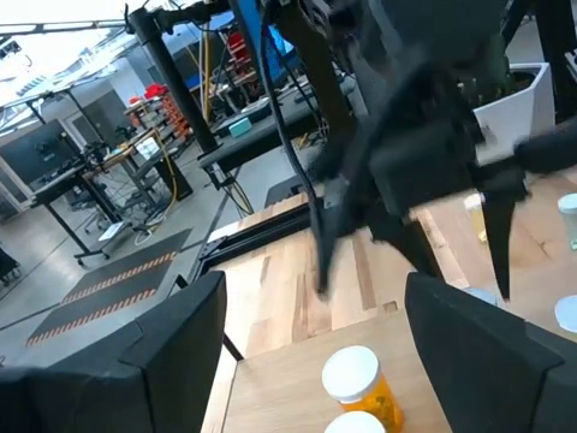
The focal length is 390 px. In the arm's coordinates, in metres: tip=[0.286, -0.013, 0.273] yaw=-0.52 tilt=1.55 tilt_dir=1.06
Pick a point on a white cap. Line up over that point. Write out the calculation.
White cap: pixel (352, 367)
Going straight down, the gripper lands: below the image
Error right in the image ≈ -0.027 m
Error up in the image ≈ 0.138 m
Image right, in the arm's axes = (cos(yaw), sin(yaw)) = (cos(-0.52), sin(-0.52)) = (0.868, -0.497)
Image up, in the arm's axes = (-sin(yaw), cos(yaw)) = (0.497, 0.868)
Move = error right * image right + error up * image up = -0.027 * (0.868, -0.497) + 0.138 * (0.497, 0.868) = (0.045, 0.133) m
Goal = tip + move = (0.286, -0.013) + (0.045, 0.133) = (0.331, 0.120) m
Distance to move = sqrt(0.045^2 + 0.133^2) = 0.140 m
Already lined up (within 0.02 m)? 0.140 >= 0.02, so no
